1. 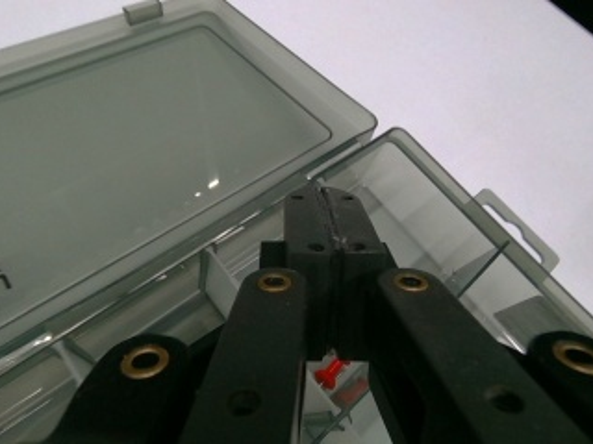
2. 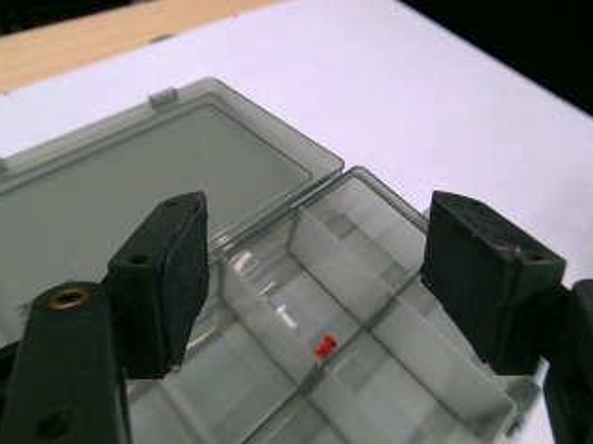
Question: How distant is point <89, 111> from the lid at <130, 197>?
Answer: 8.7 cm

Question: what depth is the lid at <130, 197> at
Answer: 23.0 cm

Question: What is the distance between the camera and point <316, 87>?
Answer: 33.1 cm

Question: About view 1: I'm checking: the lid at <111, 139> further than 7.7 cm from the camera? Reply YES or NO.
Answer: YES

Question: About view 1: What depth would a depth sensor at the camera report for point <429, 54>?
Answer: 26.8 cm

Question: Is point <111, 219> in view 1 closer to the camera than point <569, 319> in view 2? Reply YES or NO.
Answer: NO

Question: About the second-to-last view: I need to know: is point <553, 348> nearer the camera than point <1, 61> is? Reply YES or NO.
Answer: YES

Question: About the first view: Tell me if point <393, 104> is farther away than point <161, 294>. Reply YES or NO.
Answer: YES

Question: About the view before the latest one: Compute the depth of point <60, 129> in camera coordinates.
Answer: 17.2 cm

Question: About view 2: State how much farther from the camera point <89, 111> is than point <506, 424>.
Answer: 11.5 cm

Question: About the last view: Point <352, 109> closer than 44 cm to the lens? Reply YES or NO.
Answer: YES

